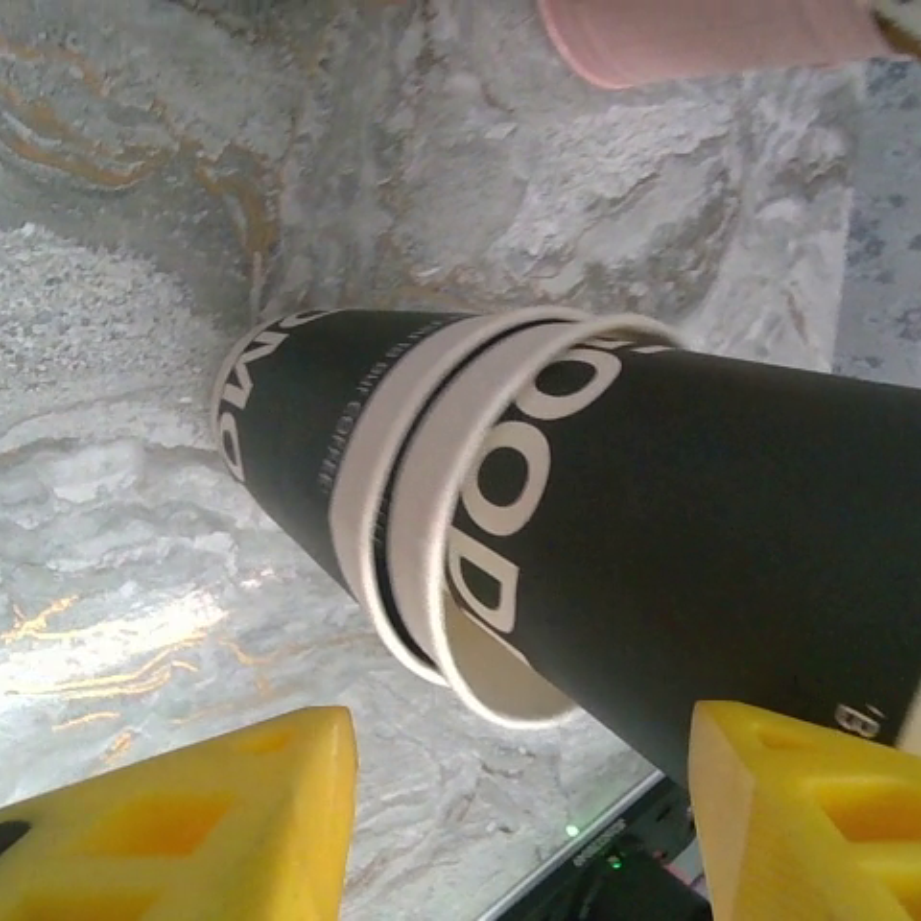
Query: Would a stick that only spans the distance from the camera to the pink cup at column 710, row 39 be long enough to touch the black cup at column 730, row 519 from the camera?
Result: Yes.
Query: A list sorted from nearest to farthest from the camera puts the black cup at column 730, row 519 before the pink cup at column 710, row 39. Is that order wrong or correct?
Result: Correct.
